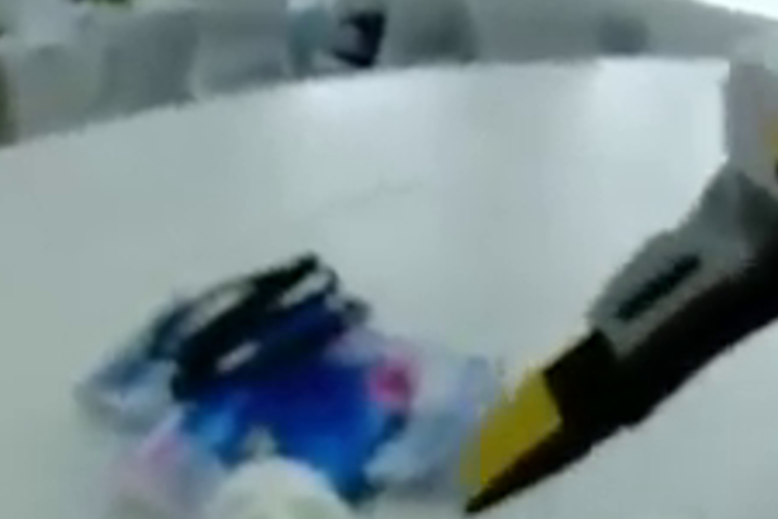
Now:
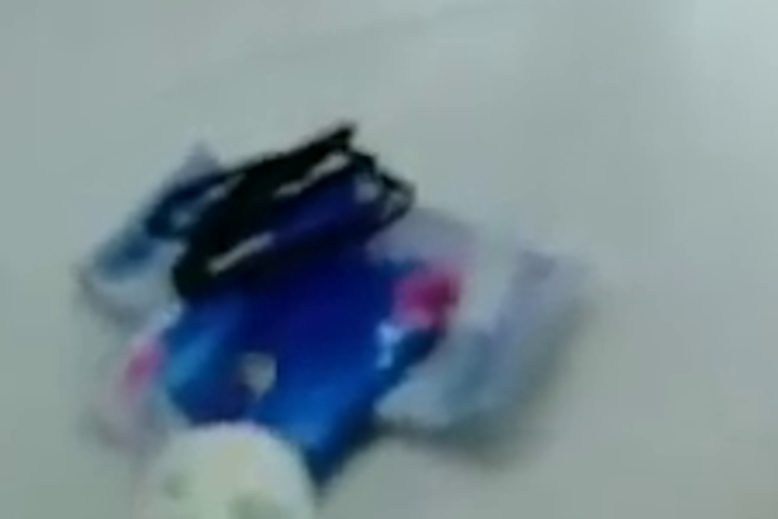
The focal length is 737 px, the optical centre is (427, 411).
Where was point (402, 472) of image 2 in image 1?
[396, 514]
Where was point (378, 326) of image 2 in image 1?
[358, 407]
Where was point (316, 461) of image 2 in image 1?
hidden
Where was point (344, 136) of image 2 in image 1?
[311, 263]
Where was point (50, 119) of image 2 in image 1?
[28, 278]
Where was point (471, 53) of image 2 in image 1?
[395, 224]
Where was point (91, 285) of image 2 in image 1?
[94, 399]
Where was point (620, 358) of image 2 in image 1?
hidden
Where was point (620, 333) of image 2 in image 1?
hidden
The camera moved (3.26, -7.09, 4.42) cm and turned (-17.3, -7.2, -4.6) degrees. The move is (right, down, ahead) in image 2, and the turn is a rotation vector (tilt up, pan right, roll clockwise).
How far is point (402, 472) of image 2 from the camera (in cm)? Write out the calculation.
Match in image 1: (396, 514)
Lens distortion: small
With the camera's turn undone = (396, 514) rotated by (17.3, 7.2, 4.6) degrees = (490, 291)
Shift in y = 291 - 472 = -181 px
Pixels from centre = 291 - 411 = -120 px
Depth = (focal length · move down - pixels from centre · move ahead) / shift = (737 · (-7.09) - (-120) · 4.42) / (-181) = (-5225.33 - (-530.4)) / (-181) = -4694.93 / (-181) = 25.9 cm
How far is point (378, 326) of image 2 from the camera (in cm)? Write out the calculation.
Match in image 1: (358, 407)
Lens distortion: small
With the camera's turn undone = (358, 407) rotated by (17.3, 7.2, 4.6) degrees = (460, 175)
Shift in y = 175 - 326 = -151 px
Pixels from centre = 175 - 411 = -236 px
Depth = (focal length · move down - pixels from centre · move ahead) / shift = (737 · (-7.09) - (-236) · 4.42) / (-151) = (-5225.33 - (-1043.12)) / (-151) = -4182.21 / (-151) = 27.7 cm
